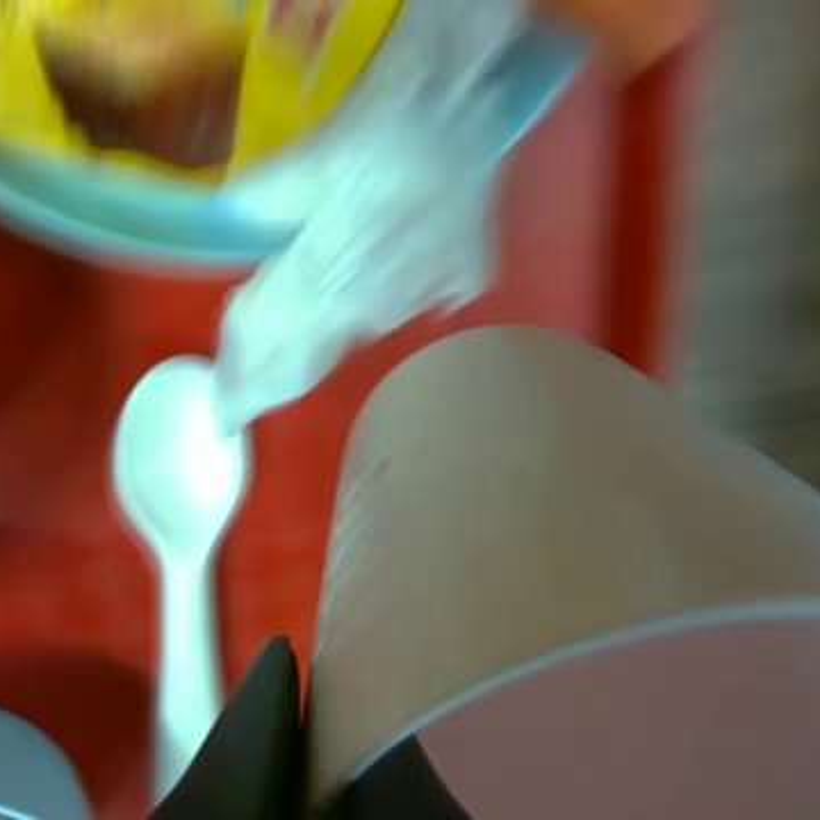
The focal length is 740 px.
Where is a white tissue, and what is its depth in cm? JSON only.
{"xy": [381, 190], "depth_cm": 12.9}
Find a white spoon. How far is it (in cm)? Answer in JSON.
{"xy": [178, 465], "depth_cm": 18.2}
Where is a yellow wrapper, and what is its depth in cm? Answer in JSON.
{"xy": [290, 46], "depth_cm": 9.8}
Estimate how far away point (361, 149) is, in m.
0.128
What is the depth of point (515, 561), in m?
0.062
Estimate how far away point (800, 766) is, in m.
0.092
